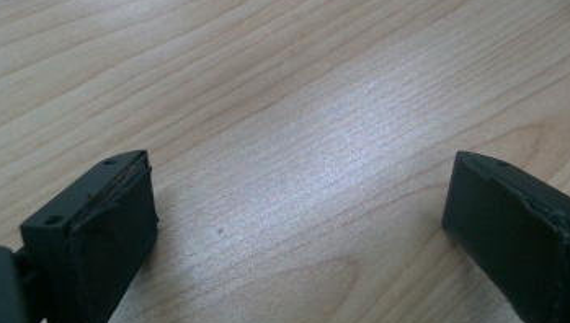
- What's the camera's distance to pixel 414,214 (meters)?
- Depth: 0.104 m.
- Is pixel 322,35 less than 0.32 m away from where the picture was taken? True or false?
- True
